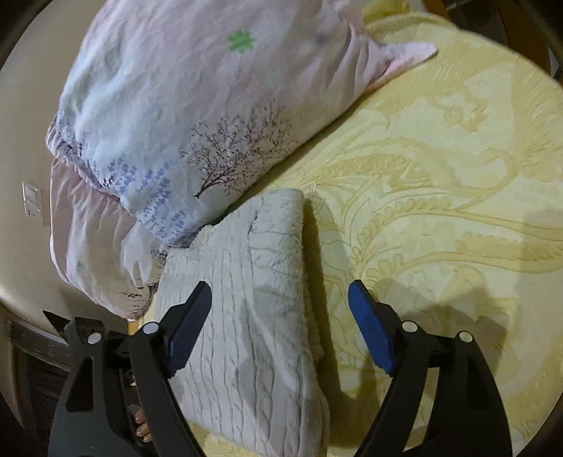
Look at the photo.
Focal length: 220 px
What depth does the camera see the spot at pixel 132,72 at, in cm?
14 cm
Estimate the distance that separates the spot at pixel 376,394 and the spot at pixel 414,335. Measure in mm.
69 mm
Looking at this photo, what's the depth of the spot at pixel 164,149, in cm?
19 cm
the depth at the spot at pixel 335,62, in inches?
6 in
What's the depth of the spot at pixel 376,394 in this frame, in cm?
10 cm
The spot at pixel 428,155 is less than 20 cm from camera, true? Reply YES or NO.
YES
